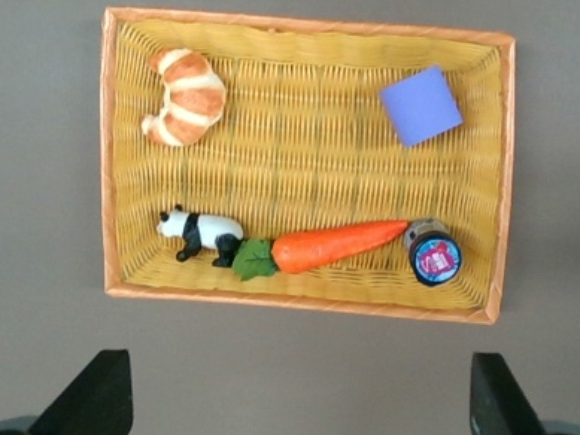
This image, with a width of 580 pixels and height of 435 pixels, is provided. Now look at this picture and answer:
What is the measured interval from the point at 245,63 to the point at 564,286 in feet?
1.385

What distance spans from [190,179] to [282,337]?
202 mm

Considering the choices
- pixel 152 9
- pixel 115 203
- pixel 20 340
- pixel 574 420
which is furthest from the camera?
pixel 20 340

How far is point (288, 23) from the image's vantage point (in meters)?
0.538

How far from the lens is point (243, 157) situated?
0.623m

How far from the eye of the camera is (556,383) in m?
0.637

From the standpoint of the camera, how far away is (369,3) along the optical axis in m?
0.584

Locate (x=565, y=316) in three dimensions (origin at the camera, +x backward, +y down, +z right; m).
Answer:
(-0.622, 0.109, 0.304)

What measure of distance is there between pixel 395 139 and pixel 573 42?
21.3 cm

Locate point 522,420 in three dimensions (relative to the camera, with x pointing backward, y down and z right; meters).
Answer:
(-0.117, 0.041, 0.047)

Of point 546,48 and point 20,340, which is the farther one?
point 20,340

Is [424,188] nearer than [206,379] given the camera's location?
Yes

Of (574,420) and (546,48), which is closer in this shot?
(546,48)

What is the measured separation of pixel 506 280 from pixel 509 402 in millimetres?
534

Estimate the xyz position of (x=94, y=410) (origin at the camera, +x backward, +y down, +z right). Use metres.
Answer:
(-0.136, 0.043, -0.043)

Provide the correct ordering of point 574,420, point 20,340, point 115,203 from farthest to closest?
point 20,340, point 574,420, point 115,203

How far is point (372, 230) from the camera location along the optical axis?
60.3 centimetres

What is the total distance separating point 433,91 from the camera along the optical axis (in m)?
0.528

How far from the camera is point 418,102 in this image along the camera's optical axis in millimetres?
531

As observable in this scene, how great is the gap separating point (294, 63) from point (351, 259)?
21.8 centimetres

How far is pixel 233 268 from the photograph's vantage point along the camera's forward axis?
1.998 feet

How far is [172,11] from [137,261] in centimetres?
25.8

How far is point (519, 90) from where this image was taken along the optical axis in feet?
1.917
